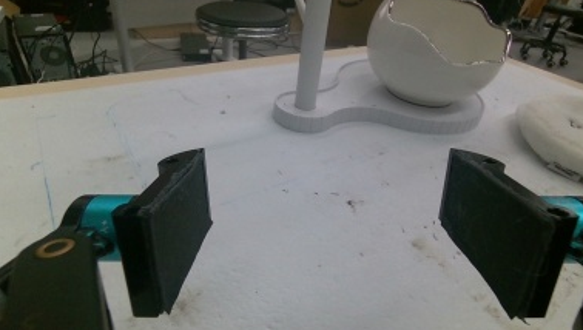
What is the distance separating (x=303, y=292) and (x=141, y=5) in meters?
1.992

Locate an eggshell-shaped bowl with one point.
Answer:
(438, 47)

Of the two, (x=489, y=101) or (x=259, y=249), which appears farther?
(x=489, y=101)

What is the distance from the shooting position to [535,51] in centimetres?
309.9

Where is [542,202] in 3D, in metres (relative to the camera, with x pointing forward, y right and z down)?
(0.071, 0.054, 0.008)

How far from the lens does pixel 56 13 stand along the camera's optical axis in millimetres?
2206

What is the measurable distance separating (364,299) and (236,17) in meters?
1.082

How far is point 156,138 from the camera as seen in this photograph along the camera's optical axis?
27.7cm

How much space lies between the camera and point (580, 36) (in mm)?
3230

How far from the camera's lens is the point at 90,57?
6.157ft

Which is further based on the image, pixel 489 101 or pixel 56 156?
pixel 489 101

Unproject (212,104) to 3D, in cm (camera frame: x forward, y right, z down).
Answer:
(33.4, -7.9, -6.1)

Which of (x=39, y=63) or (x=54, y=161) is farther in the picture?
(x=39, y=63)

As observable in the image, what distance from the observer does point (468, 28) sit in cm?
35.2

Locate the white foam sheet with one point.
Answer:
(316,173)

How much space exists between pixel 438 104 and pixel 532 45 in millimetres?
3567

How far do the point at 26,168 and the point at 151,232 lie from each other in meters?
0.226

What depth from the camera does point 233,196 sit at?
23.0cm

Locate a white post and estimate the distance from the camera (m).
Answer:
(313, 47), 0.285 m

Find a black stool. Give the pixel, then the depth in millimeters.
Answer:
[242,19], 1078 millimeters

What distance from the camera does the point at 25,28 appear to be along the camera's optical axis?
1.337 metres
